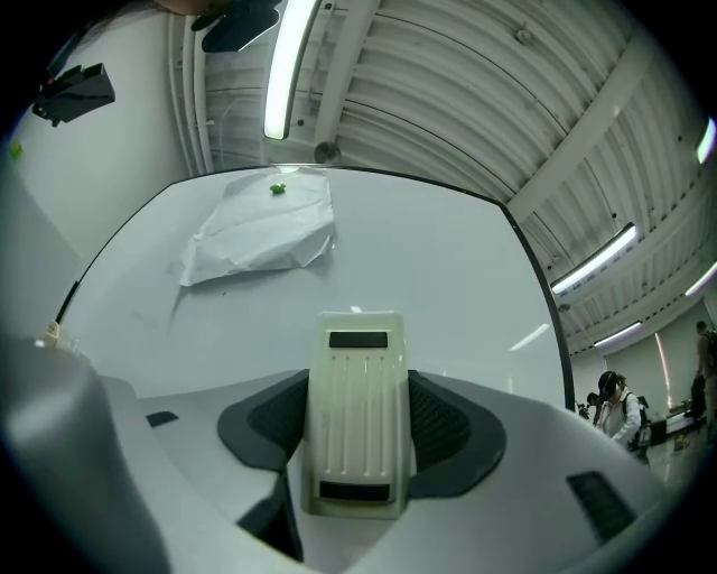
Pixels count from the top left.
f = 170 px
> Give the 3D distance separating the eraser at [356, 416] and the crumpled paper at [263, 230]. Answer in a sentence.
It's about 21.8 cm.
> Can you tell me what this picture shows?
A gripper holds a cream ribbed object in front of a whiteboard with a wrinkled white sheet and a small green item on it, in a room with a ribbed ceiling and people in the background.
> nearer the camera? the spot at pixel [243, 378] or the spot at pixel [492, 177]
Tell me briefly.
Going with the spot at pixel [243, 378].
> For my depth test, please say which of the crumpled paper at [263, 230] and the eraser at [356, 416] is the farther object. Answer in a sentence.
That's the crumpled paper.
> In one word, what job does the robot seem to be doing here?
Wiping
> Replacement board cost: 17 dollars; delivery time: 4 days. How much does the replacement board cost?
The replacement board costs 17 dollars.
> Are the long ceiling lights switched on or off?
The long ceiling lights are switched on.
